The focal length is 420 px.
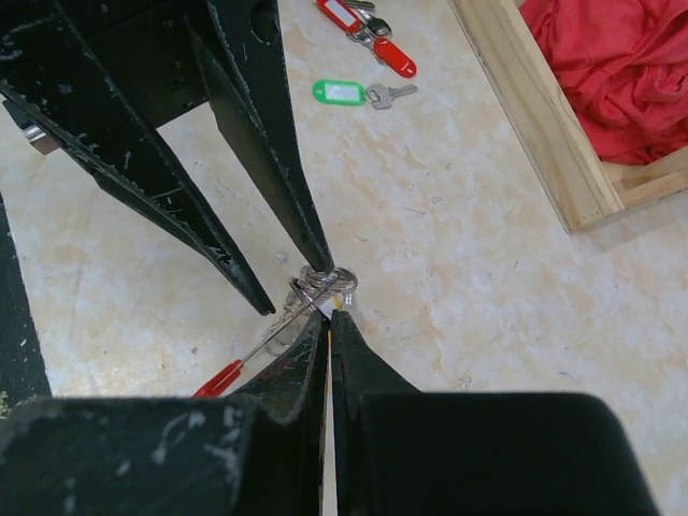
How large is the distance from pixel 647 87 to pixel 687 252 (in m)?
0.18

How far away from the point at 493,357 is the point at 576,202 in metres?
0.16

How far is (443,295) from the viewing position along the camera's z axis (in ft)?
1.13

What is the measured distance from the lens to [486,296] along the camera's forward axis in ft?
1.16

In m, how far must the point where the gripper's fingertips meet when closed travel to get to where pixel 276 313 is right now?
0.17

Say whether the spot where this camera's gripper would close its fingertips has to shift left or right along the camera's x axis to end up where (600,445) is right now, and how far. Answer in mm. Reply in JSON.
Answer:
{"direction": "right", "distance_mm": 23}

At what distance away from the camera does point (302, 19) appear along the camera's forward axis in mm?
382

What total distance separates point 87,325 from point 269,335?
0.12 meters

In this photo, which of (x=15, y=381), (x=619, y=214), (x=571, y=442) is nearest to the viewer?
(x=571, y=442)

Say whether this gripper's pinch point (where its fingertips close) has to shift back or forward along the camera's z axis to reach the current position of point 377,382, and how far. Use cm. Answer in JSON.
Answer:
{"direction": "back", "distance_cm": 6.6}

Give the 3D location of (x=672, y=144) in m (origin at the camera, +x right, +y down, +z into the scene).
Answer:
(0.331, -0.118, 0.420)

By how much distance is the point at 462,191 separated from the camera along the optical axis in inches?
14.85

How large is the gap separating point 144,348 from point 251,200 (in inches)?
5.06

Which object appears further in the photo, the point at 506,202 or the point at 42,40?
the point at 506,202

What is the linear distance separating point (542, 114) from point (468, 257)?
15.1 centimetres

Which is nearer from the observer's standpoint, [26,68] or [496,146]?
[26,68]

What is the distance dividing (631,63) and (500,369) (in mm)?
299

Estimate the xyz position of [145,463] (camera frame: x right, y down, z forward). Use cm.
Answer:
(-1.5, 1.5, 3.1)

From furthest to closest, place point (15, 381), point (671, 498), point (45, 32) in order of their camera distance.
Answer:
point (671, 498), point (15, 381), point (45, 32)

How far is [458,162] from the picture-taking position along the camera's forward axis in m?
0.39

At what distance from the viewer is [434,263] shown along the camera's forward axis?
350 mm

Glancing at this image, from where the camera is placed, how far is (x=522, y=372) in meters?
0.34

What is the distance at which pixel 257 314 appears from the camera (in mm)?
300

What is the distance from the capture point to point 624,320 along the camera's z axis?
387mm

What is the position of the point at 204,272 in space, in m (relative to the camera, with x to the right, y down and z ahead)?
(-0.098, 0.008, 0.298)

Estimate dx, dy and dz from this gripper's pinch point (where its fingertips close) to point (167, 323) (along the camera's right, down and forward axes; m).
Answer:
(-0.115, 0.021, 0.133)
